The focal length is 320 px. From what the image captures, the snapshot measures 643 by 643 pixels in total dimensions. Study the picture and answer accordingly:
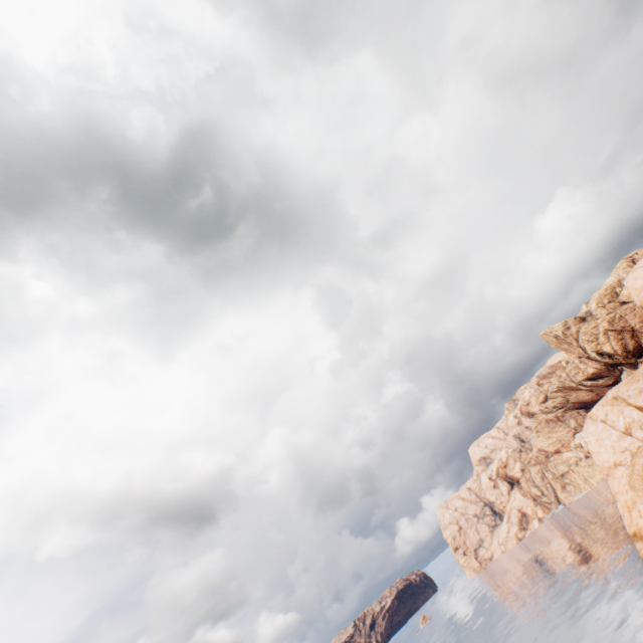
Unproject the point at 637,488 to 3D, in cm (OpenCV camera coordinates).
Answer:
(3639, 1927, 3703)

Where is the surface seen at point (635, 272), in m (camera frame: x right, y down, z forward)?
(42.63, -6.62, 43.66)

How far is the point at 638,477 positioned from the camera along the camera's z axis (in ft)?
120

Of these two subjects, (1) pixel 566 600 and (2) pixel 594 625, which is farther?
(1) pixel 566 600

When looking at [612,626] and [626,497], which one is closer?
[626,497]

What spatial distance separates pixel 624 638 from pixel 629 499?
61.1 feet

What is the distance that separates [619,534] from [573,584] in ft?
47.6

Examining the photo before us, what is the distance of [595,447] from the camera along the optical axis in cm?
4256

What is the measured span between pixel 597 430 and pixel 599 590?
34.3 m

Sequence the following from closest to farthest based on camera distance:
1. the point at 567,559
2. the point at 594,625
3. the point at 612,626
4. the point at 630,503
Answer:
the point at 630,503 < the point at 612,626 < the point at 594,625 < the point at 567,559

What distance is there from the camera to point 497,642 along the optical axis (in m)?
65.8

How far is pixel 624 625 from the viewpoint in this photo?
138 ft

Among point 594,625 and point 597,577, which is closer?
point 594,625

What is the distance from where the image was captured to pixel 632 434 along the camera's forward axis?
38.2m

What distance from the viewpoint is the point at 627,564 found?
2140 inches

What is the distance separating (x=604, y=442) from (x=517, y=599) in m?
64.0

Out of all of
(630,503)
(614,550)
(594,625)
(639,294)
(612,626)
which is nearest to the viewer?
(630,503)

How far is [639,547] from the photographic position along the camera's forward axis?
3675cm

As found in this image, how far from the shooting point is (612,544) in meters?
64.9

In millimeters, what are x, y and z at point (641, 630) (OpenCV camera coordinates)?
(39004, 37657, 39188)

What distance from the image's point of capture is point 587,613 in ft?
167

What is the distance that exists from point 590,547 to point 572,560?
17.0ft

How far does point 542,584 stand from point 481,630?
62.4 ft
